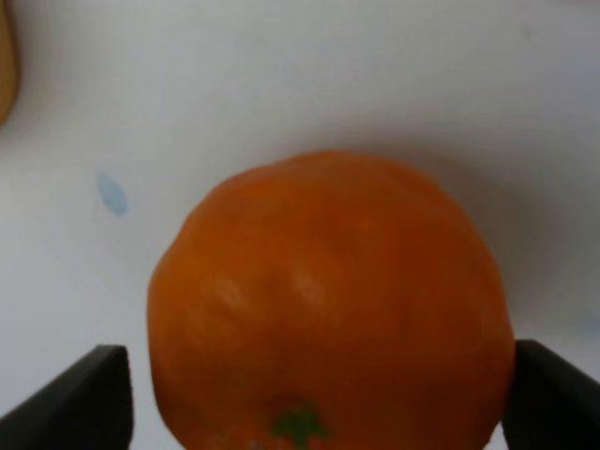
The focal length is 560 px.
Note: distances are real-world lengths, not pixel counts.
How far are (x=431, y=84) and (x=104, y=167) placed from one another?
85 millimetres

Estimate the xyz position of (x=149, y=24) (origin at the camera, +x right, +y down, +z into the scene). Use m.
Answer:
(-0.035, -0.048, 0.135)

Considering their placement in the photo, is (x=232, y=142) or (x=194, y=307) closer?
(x=194, y=307)

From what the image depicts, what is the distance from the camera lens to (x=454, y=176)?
0.14m

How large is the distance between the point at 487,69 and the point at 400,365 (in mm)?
73

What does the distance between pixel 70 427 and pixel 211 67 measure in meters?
0.08

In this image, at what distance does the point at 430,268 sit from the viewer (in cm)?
9.0

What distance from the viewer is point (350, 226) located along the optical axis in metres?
0.09

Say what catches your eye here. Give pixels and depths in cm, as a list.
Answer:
- orange (328, 300): 8.6 cm

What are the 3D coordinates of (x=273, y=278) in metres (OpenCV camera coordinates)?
(-0.004, 0.008, 0.088)

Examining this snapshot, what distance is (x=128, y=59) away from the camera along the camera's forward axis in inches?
5.45

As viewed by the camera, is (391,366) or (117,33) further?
(117,33)

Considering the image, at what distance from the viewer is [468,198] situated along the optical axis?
0.14 metres

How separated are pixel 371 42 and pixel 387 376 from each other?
76 mm

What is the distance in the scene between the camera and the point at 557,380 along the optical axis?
97 millimetres

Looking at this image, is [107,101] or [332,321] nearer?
[332,321]

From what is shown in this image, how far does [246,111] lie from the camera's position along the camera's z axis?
138 millimetres

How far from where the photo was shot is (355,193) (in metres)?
0.10
